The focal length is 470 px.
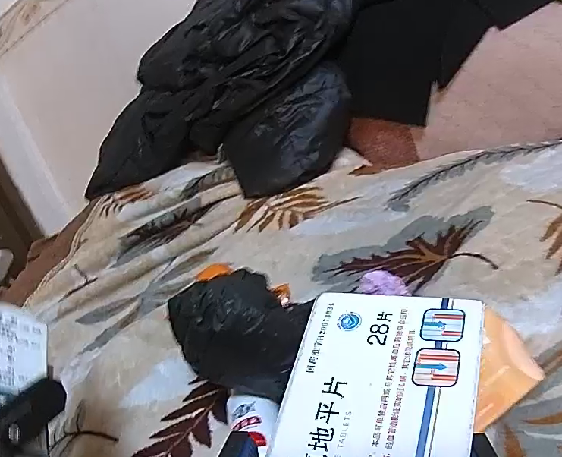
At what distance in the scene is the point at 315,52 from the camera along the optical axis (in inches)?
21.86

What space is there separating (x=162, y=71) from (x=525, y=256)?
1.939 feet

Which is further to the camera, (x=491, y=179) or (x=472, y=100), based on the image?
(x=472, y=100)

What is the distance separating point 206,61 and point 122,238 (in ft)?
0.879

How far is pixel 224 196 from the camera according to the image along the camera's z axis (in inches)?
23.16

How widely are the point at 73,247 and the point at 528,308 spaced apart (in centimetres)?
63.0

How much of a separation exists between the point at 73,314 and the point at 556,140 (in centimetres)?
60.4

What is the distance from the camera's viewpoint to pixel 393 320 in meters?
0.124

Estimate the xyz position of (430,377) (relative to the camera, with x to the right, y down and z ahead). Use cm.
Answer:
(3.6, 3.6, 10.6)

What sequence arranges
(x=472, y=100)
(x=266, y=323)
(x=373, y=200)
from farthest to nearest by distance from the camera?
(x=472, y=100) > (x=373, y=200) > (x=266, y=323)

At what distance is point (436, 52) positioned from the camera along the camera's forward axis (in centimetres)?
53.0

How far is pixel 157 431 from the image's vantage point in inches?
10.87

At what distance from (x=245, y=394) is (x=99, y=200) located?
578mm

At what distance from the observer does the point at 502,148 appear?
0.490 meters

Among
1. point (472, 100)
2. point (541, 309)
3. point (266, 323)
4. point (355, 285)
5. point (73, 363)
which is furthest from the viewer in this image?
point (472, 100)

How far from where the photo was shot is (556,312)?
23.5 cm

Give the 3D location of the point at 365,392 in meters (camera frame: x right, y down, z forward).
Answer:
(0.021, 0.040, 0.109)

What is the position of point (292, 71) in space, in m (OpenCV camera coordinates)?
(0.009, -0.194, 0.554)

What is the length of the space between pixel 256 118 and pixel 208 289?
0.382m

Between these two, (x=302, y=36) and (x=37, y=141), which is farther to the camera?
(x=37, y=141)

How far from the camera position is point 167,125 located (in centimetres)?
65.2

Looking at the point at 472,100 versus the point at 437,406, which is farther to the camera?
the point at 472,100

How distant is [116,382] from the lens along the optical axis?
1.029ft
